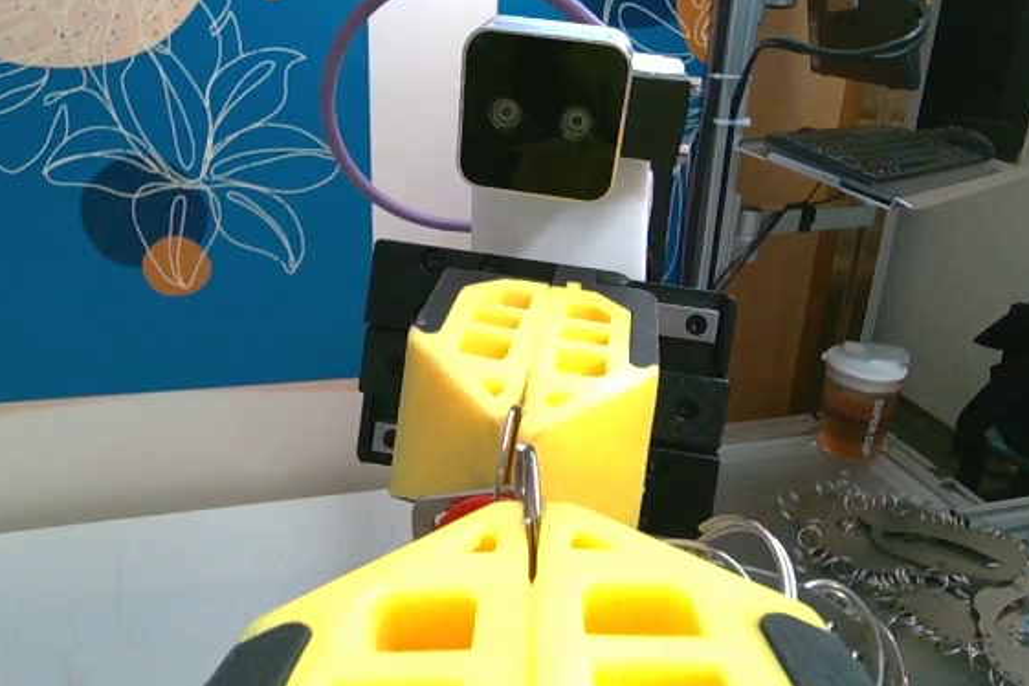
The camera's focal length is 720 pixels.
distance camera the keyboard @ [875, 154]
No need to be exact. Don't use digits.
Seventy-five centimetres.
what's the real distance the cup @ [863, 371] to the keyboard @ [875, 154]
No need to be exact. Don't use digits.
Twenty-seven centimetres.
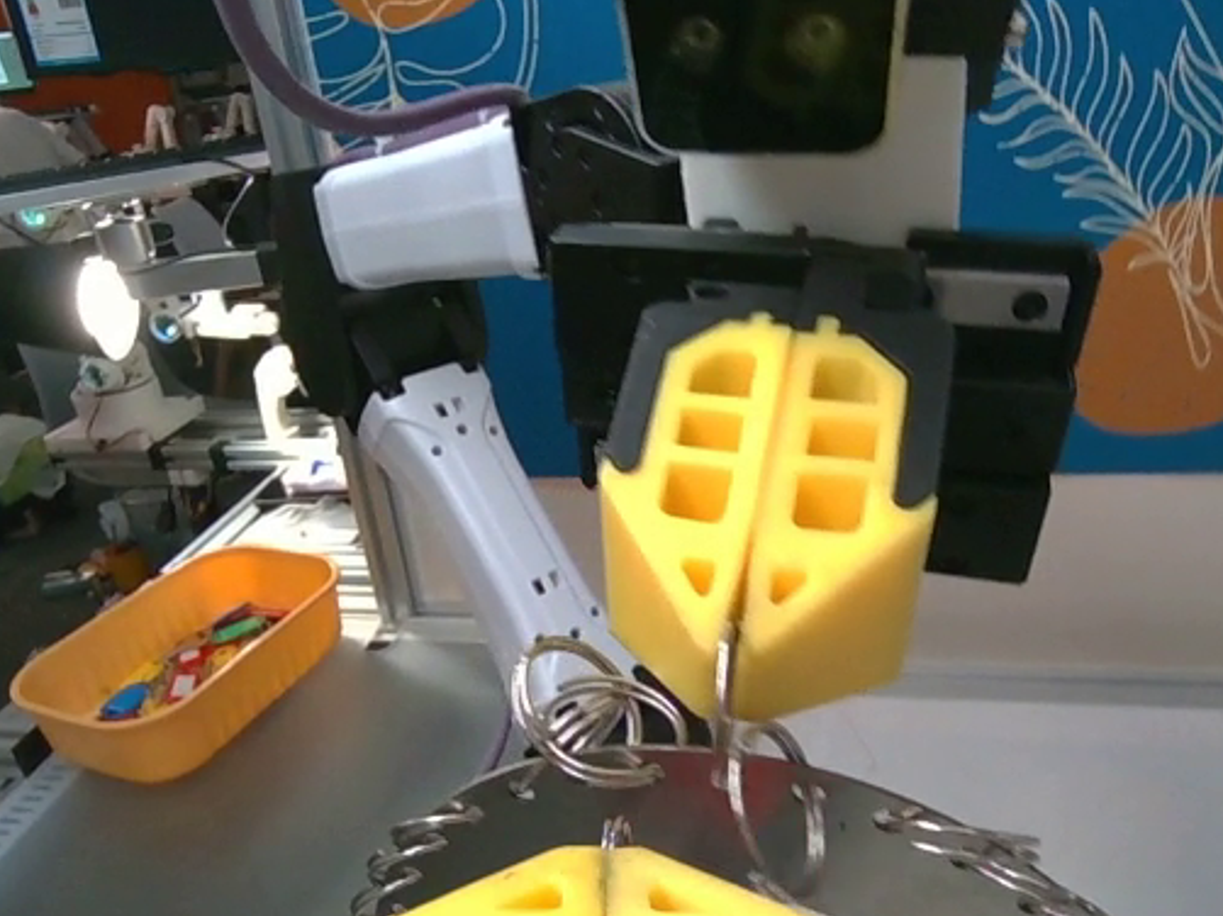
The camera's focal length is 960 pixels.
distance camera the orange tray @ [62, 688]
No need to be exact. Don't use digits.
Seventy-two centimetres.
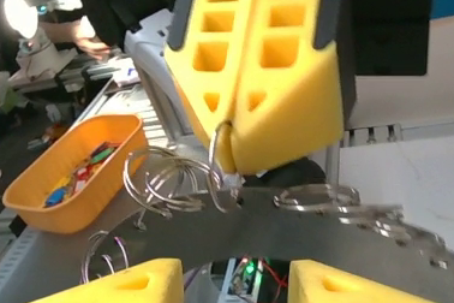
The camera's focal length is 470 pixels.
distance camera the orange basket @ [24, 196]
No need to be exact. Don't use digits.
Seventy-six centimetres.
